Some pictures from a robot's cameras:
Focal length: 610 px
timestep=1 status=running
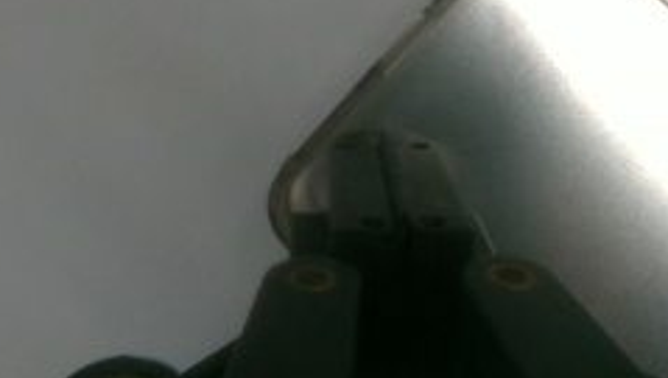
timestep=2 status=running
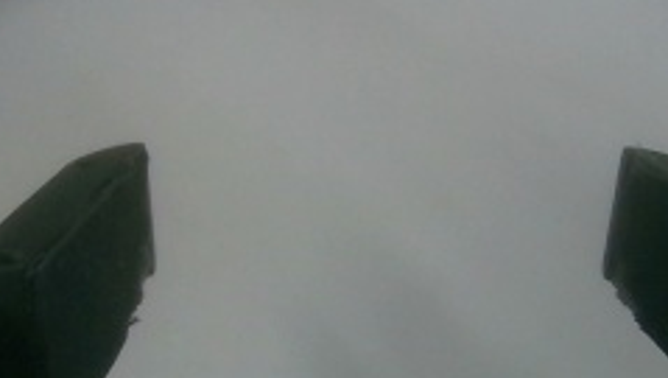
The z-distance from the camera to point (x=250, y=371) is 190mm.
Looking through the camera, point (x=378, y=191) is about 224mm away.
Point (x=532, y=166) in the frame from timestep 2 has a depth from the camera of 225mm.
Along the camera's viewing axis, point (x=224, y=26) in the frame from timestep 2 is 285mm out.
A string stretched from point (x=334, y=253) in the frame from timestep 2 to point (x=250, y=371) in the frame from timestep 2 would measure 47mm.
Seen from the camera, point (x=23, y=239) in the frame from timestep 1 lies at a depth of 129mm.
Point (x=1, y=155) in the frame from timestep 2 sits 248mm from the camera.
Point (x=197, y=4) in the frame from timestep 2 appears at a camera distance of 297mm.
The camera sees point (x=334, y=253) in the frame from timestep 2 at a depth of 211mm.
